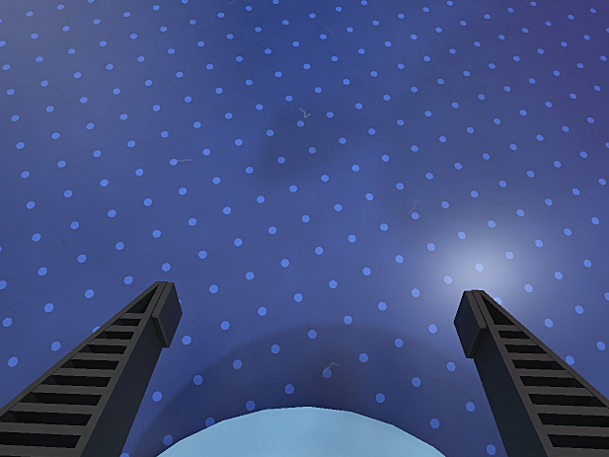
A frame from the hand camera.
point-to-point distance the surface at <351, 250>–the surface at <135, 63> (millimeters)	159
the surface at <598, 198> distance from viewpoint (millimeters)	201
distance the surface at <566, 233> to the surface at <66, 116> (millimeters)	264
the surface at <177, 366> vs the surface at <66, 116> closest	surface at <177, 366>
